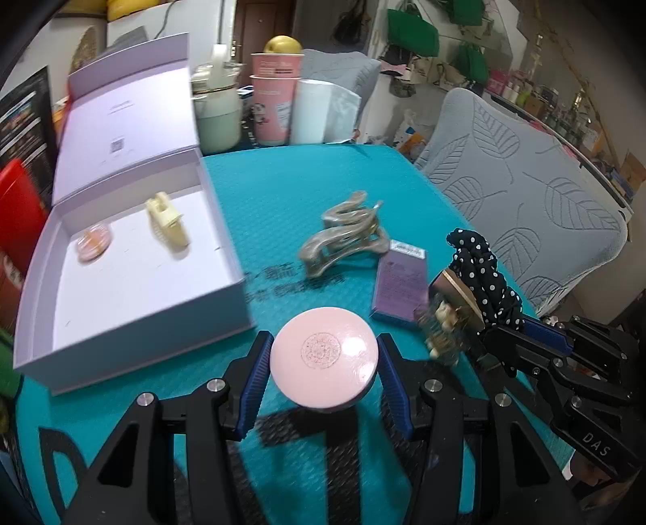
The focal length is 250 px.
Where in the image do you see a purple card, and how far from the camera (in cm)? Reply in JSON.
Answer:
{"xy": [402, 285], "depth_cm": 21.2}

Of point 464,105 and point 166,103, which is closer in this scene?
point 166,103

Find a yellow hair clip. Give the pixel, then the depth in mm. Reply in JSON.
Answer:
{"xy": [166, 219], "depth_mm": 199}

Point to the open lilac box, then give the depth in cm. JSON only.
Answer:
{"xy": [133, 319], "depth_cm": 11.3}

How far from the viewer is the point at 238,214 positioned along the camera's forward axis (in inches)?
10.28

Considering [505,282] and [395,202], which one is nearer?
[505,282]

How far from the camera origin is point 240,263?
221 mm

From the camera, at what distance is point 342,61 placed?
53.7 cm

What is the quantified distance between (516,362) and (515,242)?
0.310 m

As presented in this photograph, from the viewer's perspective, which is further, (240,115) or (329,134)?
(329,134)

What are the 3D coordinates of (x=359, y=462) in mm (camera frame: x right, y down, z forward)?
(26, 128, 131)

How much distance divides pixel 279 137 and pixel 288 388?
420 millimetres

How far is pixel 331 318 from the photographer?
11.4 cm

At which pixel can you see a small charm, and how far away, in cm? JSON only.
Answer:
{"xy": [440, 335], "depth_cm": 17.0}

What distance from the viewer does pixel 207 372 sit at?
0.156m

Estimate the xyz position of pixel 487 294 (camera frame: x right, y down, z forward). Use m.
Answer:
(0.096, 0.012, 0.120)

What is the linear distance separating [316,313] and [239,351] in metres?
0.088

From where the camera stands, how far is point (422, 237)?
0.915 feet

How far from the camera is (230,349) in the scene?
0.170 metres

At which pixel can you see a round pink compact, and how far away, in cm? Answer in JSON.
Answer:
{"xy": [325, 358], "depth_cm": 10.2}

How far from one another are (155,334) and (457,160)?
1.731 feet

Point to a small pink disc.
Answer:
(94, 243)

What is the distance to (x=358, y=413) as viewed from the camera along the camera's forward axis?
0.154 m
